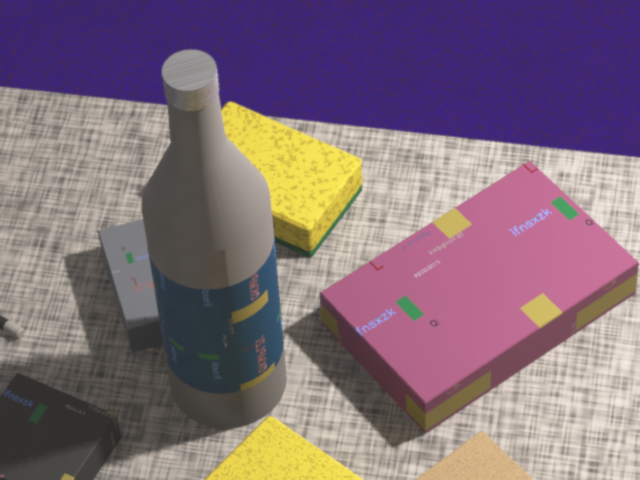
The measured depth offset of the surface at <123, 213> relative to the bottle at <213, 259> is 0.8 ft.
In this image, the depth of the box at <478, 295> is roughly 5.0 ft.
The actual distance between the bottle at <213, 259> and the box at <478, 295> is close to 0.7 ft.
